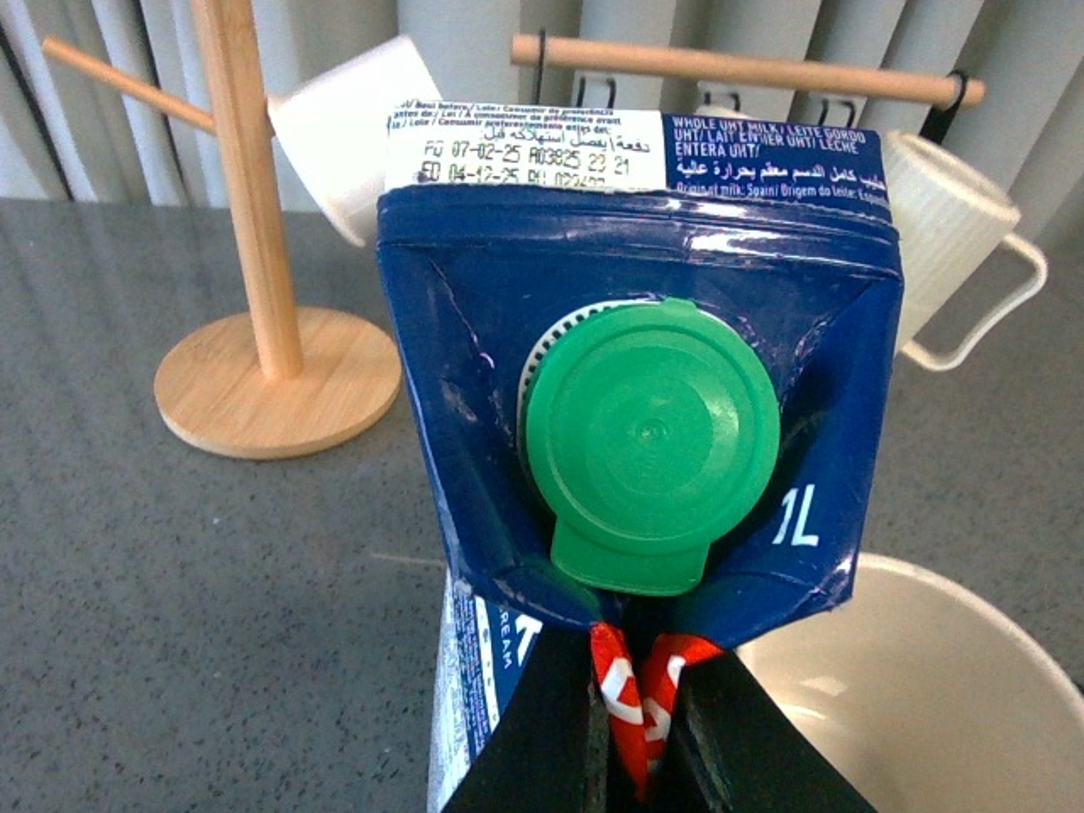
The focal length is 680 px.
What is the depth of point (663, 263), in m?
0.08
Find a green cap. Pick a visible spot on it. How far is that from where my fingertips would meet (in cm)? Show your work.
Where the fingertips would meet: at (601, 559), depth ≈ 10.2 cm
Green cap: at (652, 441), depth ≈ 7.6 cm
Ahead = object depth − fingertip depth = 7.6 − 10.2 = -2.6 cm
Right of the fingertips ≈ 0.4 cm
Down from the fingertips ≈ -1.9 cm
Total distance = √(ahead² + right² + down²) = √((-2.6)² + 0.4² + (-1.9)²) = 3.2 cm
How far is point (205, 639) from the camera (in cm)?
25.4
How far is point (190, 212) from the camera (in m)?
0.53
